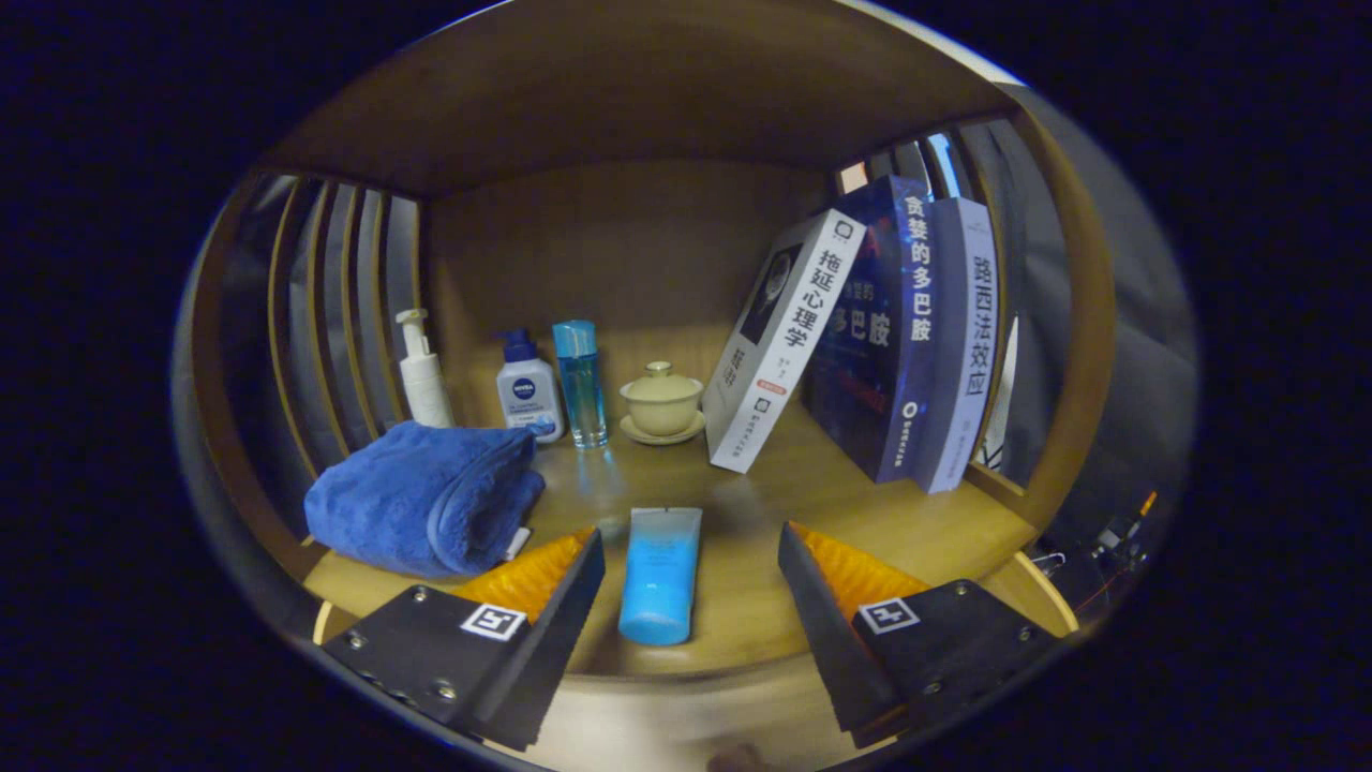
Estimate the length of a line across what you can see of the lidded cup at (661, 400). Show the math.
Actual span ≈ 7.1 cm
Edges: (632, 382), (692, 420)
Span in the image = sqrt((692 - 632)^2 + (420 - 382)^2) = 71 px
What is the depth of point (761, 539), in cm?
20.2
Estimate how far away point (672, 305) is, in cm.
38.8
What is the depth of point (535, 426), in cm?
34.1
